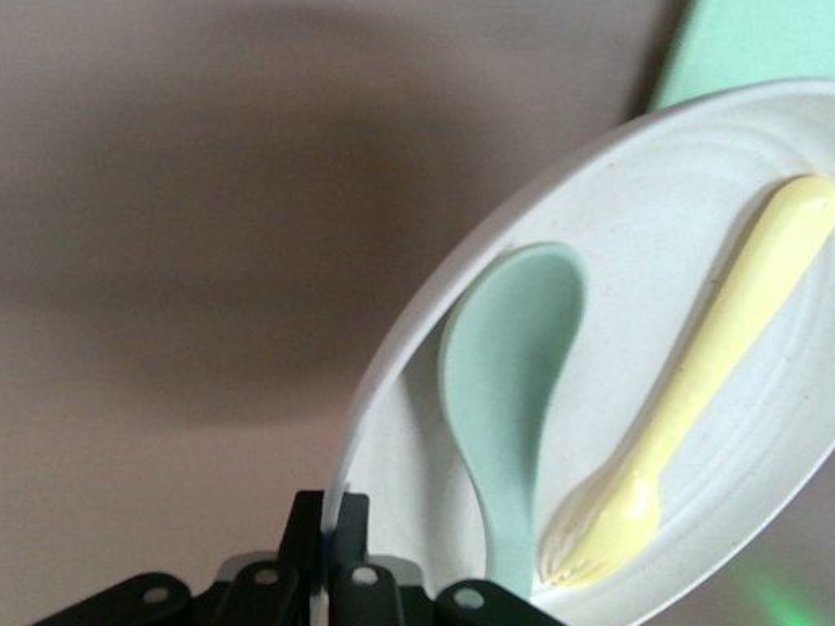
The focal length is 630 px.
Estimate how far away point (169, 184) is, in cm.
25.9
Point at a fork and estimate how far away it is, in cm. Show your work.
Position in the image: (608, 519)
Edge pixels: (563, 586), (834, 186)
Span in pixels = √((834 - 563)² + (586 - 186)²) = 483 px
Physical span ≈ 14.0 cm
Distance from the camera = focal length × physical span / span in pixels = 630 × 14.0 / 483 = 18.3 cm
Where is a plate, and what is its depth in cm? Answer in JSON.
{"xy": [659, 198], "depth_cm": 14.6}
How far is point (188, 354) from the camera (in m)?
0.303
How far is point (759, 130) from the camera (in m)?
0.141
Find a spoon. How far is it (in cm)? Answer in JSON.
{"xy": [511, 328], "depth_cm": 14.2}
